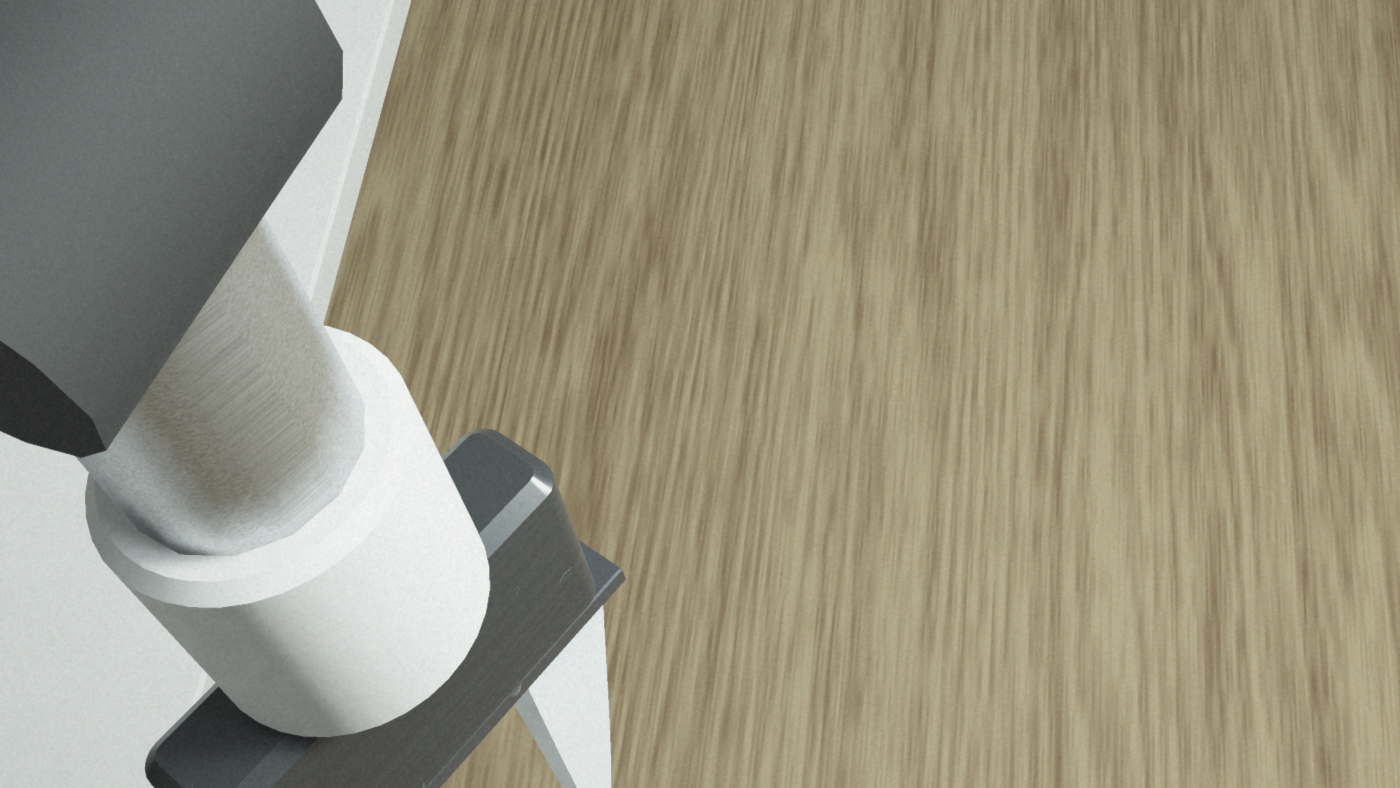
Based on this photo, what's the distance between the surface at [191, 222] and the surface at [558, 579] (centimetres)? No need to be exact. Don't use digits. Sixteen centimetres.
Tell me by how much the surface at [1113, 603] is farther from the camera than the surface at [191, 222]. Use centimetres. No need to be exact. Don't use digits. One hundred six centimetres.
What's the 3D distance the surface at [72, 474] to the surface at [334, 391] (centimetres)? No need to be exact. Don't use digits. Forty-five centimetres.
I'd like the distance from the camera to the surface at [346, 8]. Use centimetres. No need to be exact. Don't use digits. Seventy-four centimetres.
